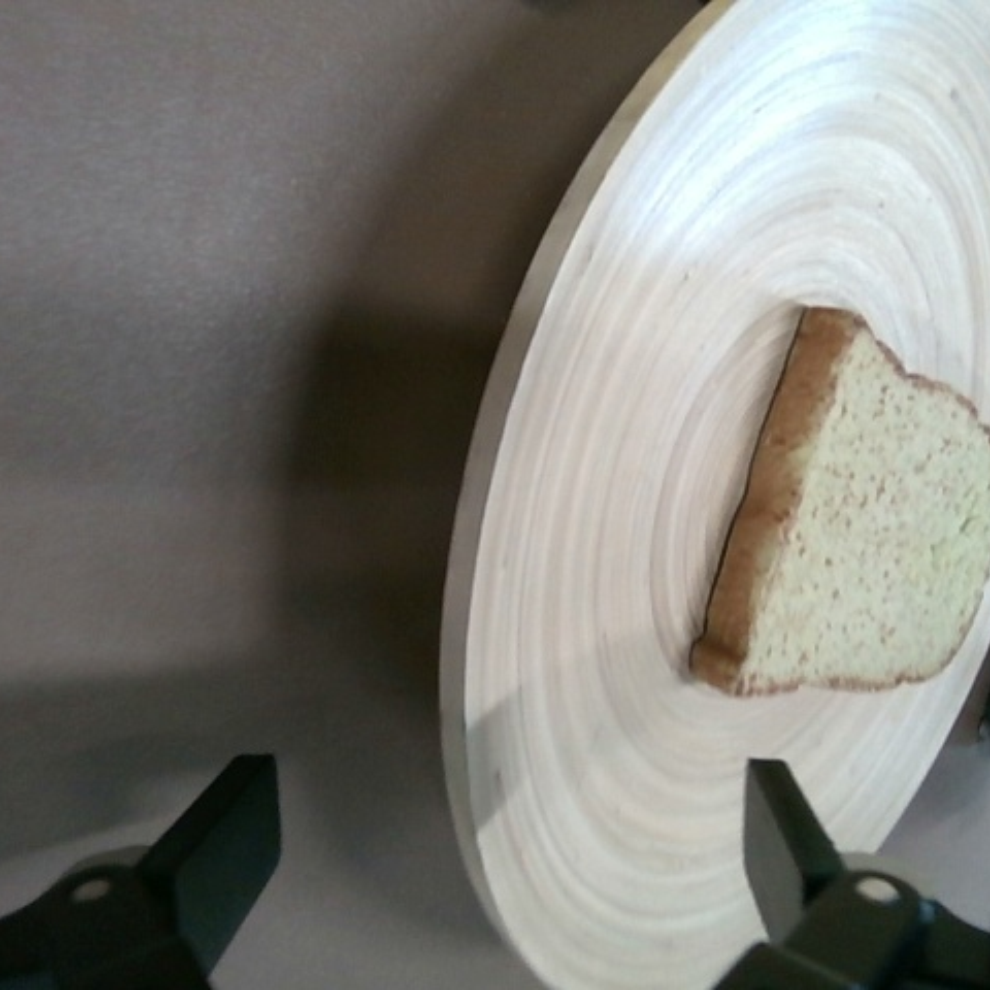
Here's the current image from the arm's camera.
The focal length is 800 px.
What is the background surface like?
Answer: It is a plain, smooth grey-brown surface.
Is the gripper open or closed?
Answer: The gripper is open, with its two dark fingers spread apart.
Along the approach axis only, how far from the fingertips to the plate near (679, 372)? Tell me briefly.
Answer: Around 0.046 meters to go.
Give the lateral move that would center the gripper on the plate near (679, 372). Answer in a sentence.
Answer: It comes to 0.040 meters to the right.
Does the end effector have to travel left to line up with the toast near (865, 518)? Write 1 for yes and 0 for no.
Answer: 0
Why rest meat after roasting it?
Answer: Resting helps the meat keep more of its juices when it is cut.
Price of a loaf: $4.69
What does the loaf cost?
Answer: $4.69
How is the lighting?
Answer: The lighting is uneven, with a bright glare near the top and dark shadows on the left.
